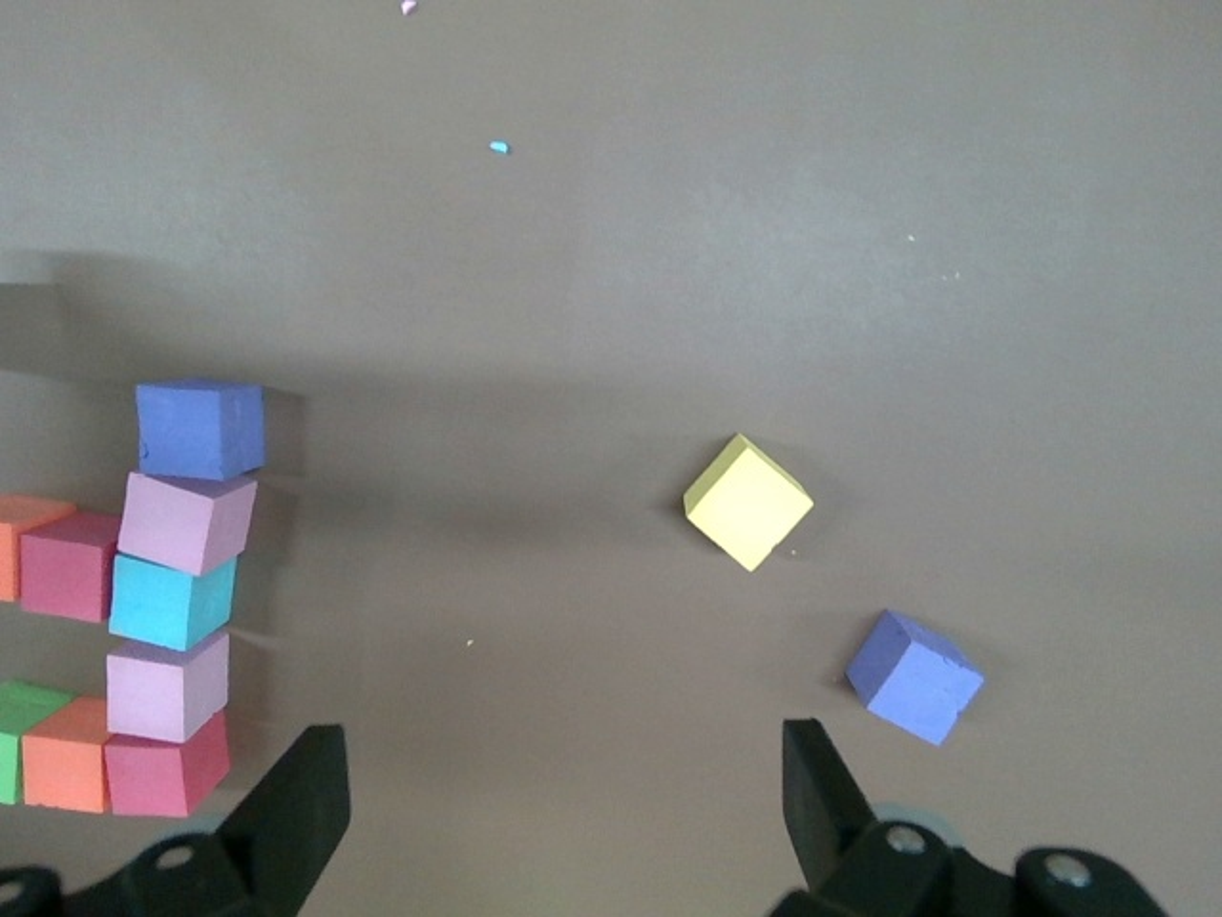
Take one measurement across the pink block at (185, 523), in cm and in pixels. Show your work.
Physical span ≈ 6.4 cm
Edge pixels: (179, 568), (192, 481)
Span in the image = sqrt((192 - 179)^2 + (568 - 481)^2) = 88 px
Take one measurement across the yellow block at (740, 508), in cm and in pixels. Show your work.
Physical span ≈ 6.4 cm
Edge pixels: (713, 539), (778, 466)
Span in the image = sqrt((778 - 713)^2 + (539 - 466)^2) = 98 px
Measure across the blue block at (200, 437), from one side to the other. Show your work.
Physical span ≈ 6.8 cm
Edge pixels: (200, 379), (200, 478)
Span in the image = 478 - 379 = 99 px
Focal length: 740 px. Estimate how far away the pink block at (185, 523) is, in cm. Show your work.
Depth = focal length * physical span / span in the image = 740 * 6.4 / 88 = 53.8 cm
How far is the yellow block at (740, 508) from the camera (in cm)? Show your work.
Depth = focal length * physical span / span in the image = 740 * 6.4 / 98 = 48.3 cm
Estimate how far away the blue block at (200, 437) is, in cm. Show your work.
Depth = focal length * physical span / span in the image = 740 * 6.8 / 99 = 50.8 cm
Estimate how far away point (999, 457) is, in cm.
52.8
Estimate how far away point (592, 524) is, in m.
0.56
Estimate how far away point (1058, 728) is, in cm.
56.6
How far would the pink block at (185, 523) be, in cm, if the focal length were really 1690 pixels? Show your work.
Depth = focal length * physical span / span in the image = 1690 * 6.4 / 88 = 122.9 cm
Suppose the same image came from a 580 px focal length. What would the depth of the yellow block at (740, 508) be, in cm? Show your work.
Depth = focal length * physical span / span in the image = 580 * 6.4 / 98 = 37.9 cm
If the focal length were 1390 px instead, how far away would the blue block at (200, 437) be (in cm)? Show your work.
Depth = focal length * physical span / span in the image = 1390 * 6.8 / 99 = 95.5 cm
